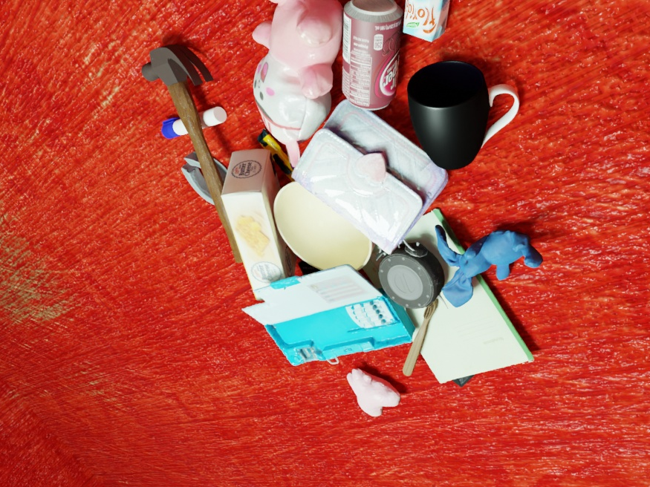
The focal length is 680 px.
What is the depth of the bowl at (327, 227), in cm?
93.9
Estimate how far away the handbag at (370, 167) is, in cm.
82.5
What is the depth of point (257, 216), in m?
0.97
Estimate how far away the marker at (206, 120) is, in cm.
101.8
